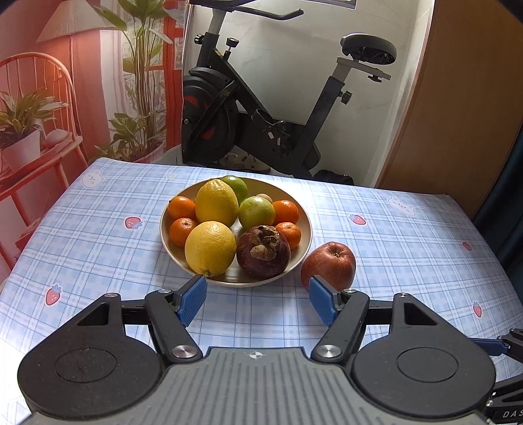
What's the depth of the dark mangosteen in this frame? Use inches. Format: JSON
=> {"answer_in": 9.3}
To grasp the dark mangosteen, what opening width is needed? Use inches. Format: JSON
=> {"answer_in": 2.3}
